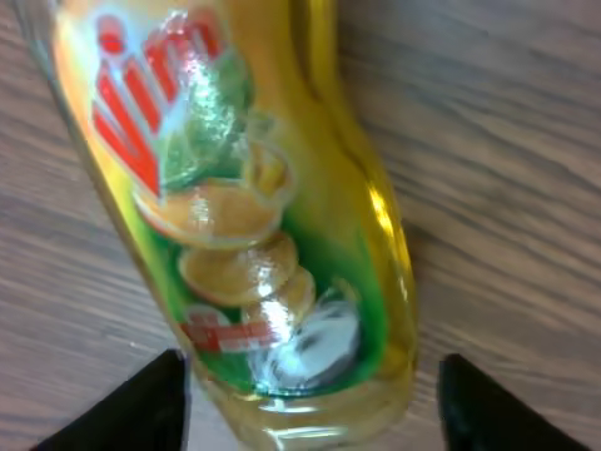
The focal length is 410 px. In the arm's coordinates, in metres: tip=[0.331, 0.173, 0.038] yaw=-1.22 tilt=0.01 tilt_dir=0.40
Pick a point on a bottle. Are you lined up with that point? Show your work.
Bottle: pixel (229, 157)
Where the gripper would land: (323, 373)
Gap right in the image ~ -0.017 m
Gap up in the image ~ 0.053 m
Image right, in the arm's axes = (cos(yaw), sin(yaw)) = (cos(-1.22), sin(-1.22)) = (0.344, -0.939)
Image up, in the arm's axes = (-sin(yaw), cos(yaw)) = (0.939, 0.344)
Move = gap right * image right + gap up * image up = -0.017 * (0.344, -0.939) + 0.053 * (0.939, 0.344) = (0.044, 0.034) m
Goal = tip + move = (0.331, 0.173) + (0.044, 0.034) = (0.375, 0.207) m
Length of the move = sqrt(0.044**2 + 0.034**2) = 0.056 m
Lined up (within 0.02 m)? 0.056 >= 0.02, so no
